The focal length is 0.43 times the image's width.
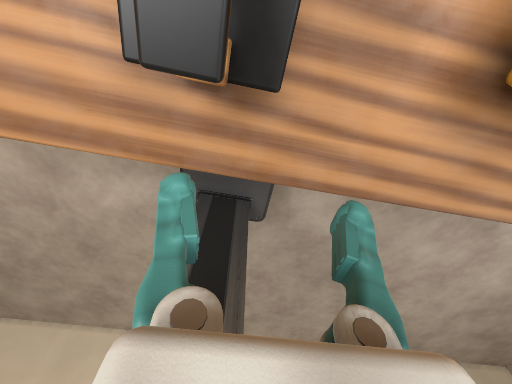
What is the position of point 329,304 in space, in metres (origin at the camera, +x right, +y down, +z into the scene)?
(0.602, 0.922, 1.893)

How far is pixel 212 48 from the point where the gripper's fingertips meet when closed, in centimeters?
13.8

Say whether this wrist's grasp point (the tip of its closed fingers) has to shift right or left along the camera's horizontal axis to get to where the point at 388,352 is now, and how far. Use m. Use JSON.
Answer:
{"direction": "right", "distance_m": 0.022}

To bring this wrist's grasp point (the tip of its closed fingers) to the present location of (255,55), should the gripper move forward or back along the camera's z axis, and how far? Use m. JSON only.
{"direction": "forward", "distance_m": 0.152}

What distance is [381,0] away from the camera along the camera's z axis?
9.84 inches

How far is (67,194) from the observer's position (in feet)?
4.327

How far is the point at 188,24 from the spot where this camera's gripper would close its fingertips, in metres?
0.150

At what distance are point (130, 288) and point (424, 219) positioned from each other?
2.114 metres

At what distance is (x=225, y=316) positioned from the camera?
0.580 m

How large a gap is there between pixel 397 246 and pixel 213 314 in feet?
5.859

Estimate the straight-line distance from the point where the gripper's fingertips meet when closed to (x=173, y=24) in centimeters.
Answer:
15.5

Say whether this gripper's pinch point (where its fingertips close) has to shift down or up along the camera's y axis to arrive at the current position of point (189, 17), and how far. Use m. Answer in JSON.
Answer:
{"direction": "up", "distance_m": 0.134}

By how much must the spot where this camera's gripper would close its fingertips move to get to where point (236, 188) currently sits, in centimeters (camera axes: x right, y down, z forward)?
(-9.1, -2.1, 88.3)

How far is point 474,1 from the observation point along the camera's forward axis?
25.0 cm

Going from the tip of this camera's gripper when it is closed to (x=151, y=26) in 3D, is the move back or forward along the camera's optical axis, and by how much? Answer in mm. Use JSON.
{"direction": "forward", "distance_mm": 50}

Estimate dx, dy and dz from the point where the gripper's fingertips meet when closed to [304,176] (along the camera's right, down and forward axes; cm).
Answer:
(7.1, -3.1, 24.4)

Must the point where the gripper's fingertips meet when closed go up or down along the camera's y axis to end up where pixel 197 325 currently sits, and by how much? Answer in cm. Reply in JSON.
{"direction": "down", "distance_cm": 2.7}

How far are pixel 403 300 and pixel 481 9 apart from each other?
7.054ft

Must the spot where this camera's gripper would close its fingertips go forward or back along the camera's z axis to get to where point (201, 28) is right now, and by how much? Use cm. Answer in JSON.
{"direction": "forward", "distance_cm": 5.1}

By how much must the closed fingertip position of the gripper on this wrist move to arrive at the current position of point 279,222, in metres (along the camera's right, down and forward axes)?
(0.140, 0.182, 1.304)
